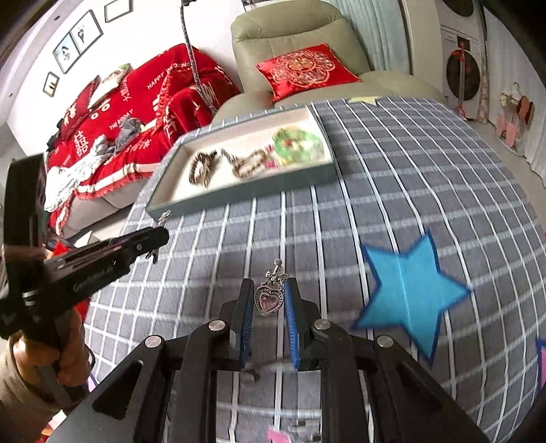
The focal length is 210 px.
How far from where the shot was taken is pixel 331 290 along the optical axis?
0.591ft

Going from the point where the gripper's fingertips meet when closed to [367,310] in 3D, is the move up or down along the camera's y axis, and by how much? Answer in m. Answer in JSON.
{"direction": "down", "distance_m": 0.031}

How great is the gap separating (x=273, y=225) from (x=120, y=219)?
5.670 feet

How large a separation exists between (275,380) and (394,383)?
0.440ft

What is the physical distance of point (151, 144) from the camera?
0.958 meters

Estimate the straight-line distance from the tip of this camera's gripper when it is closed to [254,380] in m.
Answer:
0.095

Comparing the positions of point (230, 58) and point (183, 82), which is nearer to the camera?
point (183, 82)

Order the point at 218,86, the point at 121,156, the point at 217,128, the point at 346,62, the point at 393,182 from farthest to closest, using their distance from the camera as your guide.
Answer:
the point at 218,86
the point at 121,156
the point at 346,62
the point at 217,128
the point at 393,182

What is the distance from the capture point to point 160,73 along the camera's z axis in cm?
106.9

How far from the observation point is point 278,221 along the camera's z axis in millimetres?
245

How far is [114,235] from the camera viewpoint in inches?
53.66

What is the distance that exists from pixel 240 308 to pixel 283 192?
0.206 metres

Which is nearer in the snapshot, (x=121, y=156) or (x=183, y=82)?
(x=183, y=82)

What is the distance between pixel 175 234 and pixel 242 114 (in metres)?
0.597

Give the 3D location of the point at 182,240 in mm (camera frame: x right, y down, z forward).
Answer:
(-119, 10, 277)

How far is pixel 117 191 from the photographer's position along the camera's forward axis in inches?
44.51

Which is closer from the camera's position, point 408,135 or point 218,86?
point 408,135

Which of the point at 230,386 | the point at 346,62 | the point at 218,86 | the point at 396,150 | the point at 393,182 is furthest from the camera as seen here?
the point at 218,86

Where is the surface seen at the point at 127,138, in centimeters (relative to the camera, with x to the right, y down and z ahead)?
(-101.5, -68.6, 116.3)

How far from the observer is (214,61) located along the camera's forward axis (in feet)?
3.688

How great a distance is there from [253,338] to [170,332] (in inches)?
3.96

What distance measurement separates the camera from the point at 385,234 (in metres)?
0.194

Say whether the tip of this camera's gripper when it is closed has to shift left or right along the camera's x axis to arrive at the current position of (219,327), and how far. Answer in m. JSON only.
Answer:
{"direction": "left", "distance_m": 0.020}

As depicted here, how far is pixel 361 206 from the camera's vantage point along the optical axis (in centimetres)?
22.2

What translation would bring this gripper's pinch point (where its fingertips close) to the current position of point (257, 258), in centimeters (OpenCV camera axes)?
(-1.2, -0.9, 9.5)

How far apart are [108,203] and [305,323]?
1.675 metres

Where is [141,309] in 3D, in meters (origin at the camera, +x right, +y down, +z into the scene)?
(-0.166, 0.102, 0.227)
